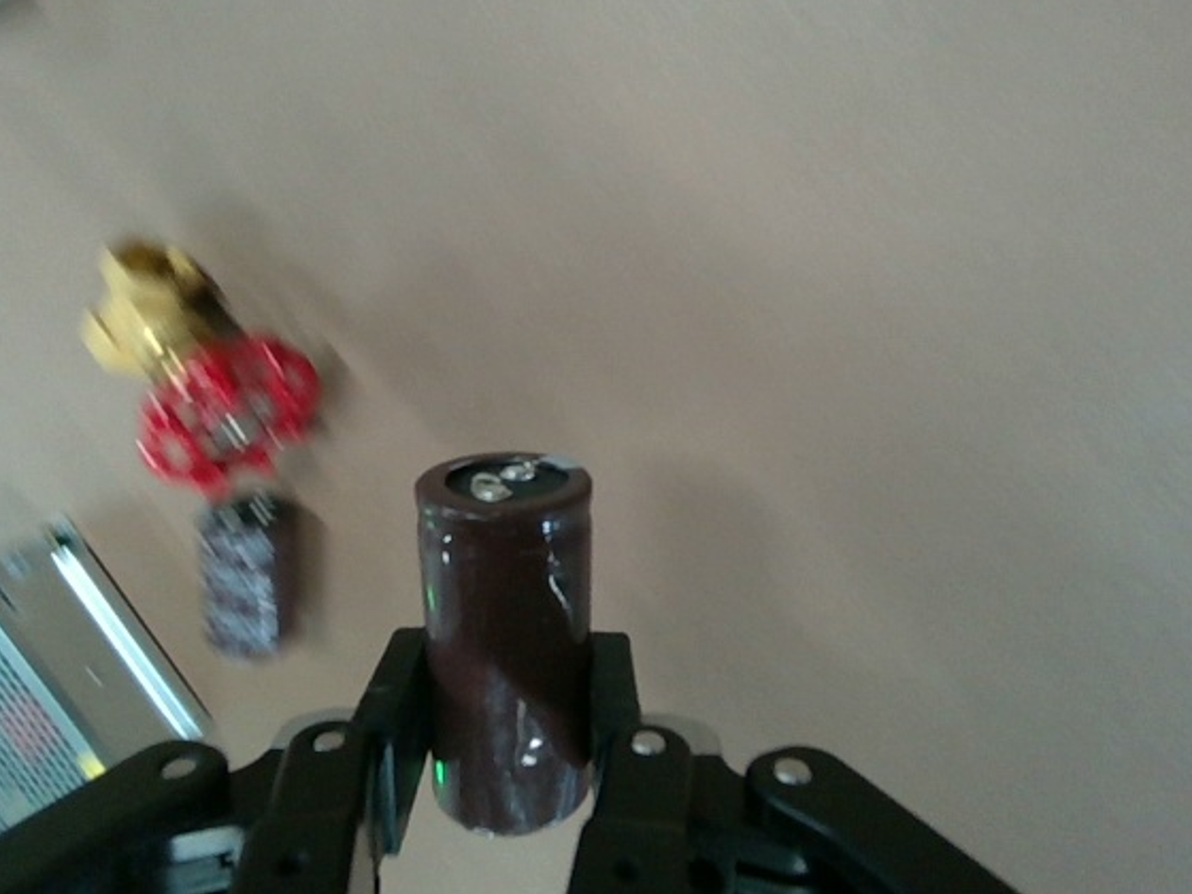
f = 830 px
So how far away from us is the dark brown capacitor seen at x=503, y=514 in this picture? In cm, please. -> It's about 13.5 centimetres away.
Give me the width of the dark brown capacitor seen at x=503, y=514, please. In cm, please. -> My estimate is 2.8 centimetres.
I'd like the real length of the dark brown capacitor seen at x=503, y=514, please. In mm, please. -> Approximately 67 millimetres.
